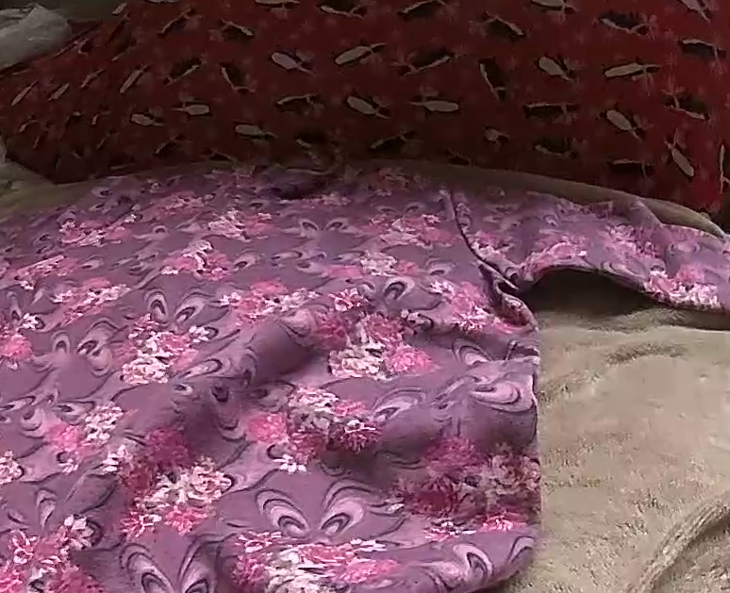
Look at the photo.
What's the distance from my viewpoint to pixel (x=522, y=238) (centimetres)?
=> 43.7
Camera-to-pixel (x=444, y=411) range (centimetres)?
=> 27.3
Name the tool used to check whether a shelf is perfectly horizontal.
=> A spirit level
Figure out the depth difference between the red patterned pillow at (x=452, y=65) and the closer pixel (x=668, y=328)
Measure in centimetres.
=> 23.8
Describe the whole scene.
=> A purple garment with pink and white flowers and swirling shapes is spread out on a fuzzy beige blanket, with what looks like a sleeve reaching to the right. Behind it is a dark red patterned fabric item that looks like a cushion or pillow. Some pale material shows at the left edge.
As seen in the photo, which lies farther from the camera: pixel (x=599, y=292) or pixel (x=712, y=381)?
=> pixel (x=599, y=292)
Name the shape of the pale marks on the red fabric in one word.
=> Elongated
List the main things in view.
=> Purple floral garment, beige blanket, red patterned cushion
